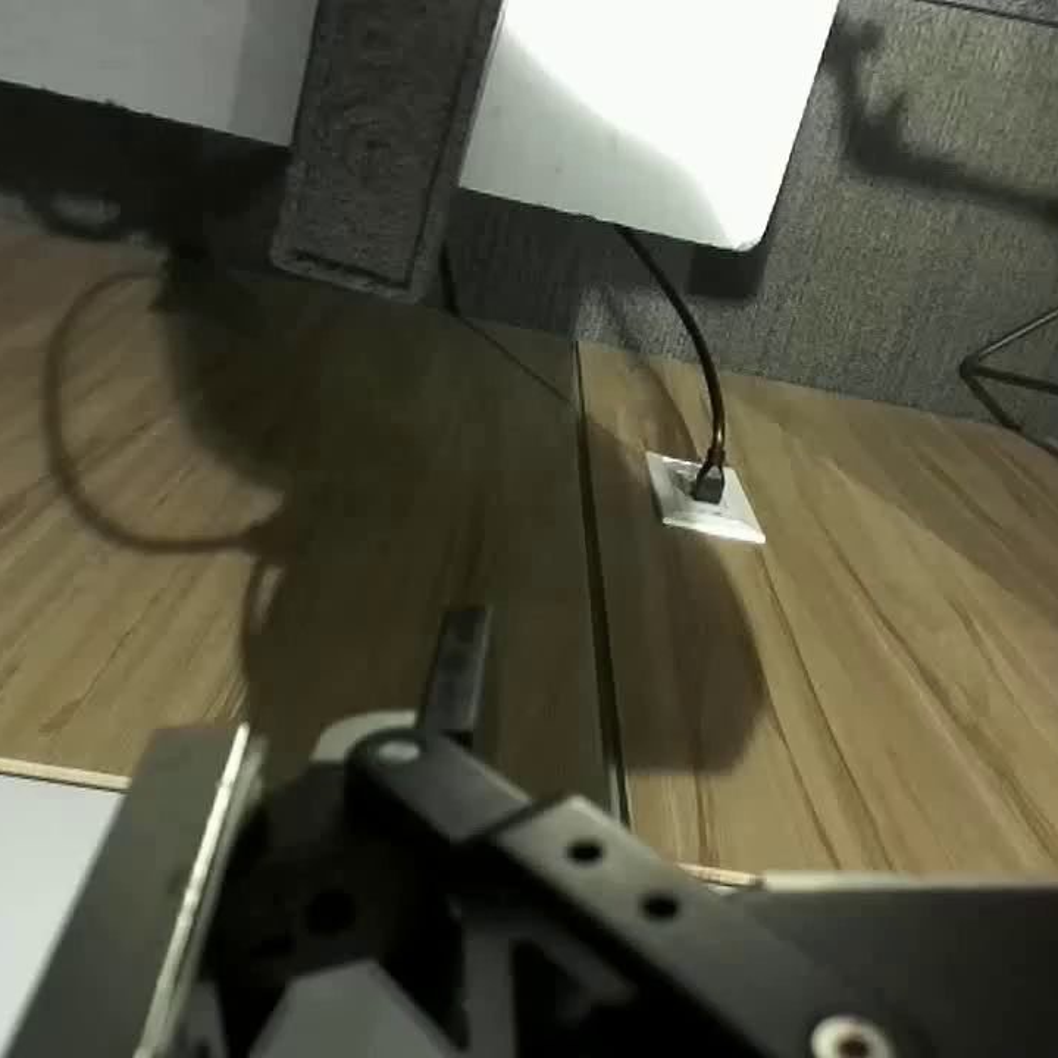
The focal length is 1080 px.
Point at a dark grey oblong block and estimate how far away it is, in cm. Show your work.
Pixel: (403, 49)
Edges: (298, 115), (463, 153)
Apparent size = sqrt((463 - 298)**2 + (153 - 115)**2) = 169 px
True size ~ 4.9 cm
Depth = focal length * true size / apparent size = 1080 * 4.9 / 169 = 31.3 cm
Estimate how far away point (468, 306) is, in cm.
120.1
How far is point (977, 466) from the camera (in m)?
1.16
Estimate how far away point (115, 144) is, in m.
1.08
